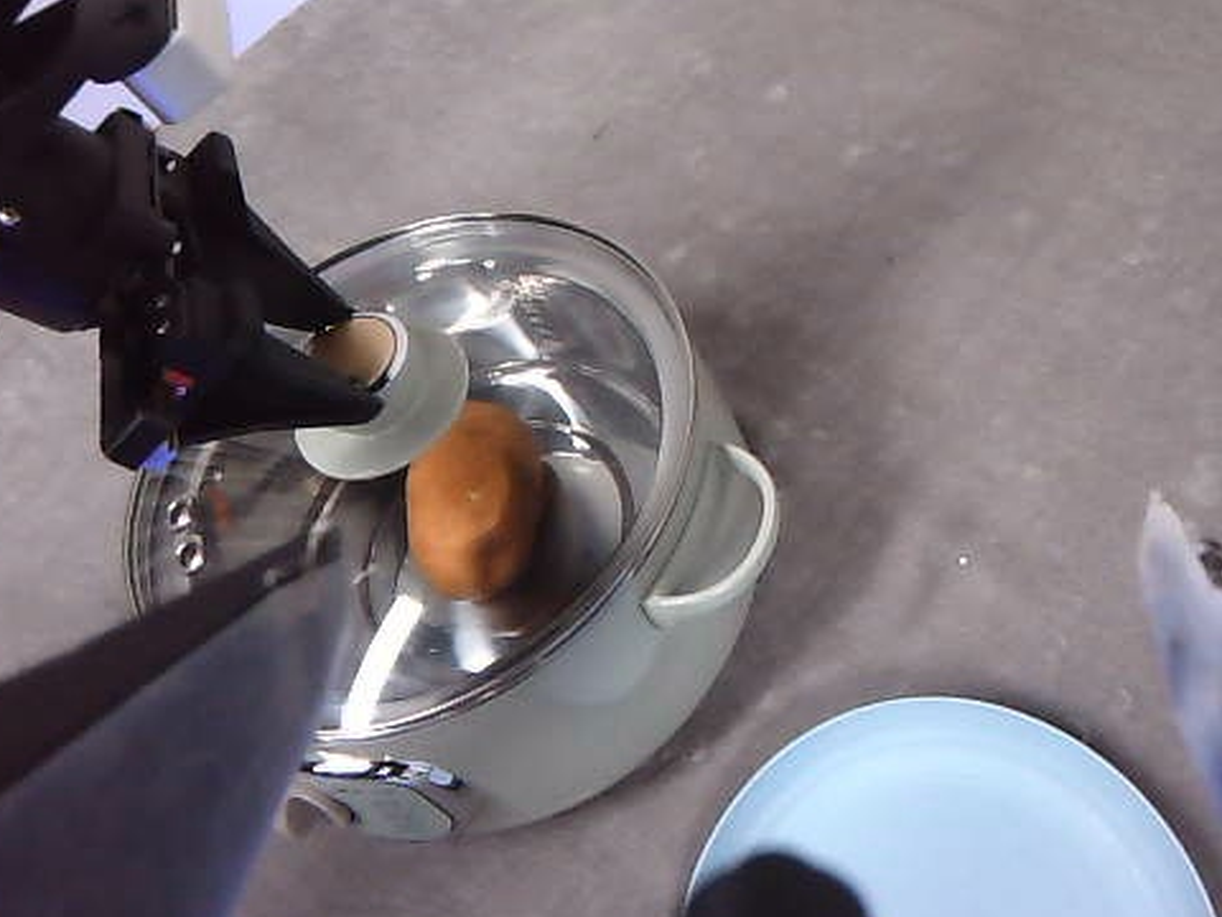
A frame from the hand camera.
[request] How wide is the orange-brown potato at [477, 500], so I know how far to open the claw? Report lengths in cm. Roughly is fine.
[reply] 6 cm, roughly.
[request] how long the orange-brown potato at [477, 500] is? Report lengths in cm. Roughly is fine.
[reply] Somewhere around 9 cm.
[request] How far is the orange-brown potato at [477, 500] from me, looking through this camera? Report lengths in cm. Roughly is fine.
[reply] 48 cm, roughly.
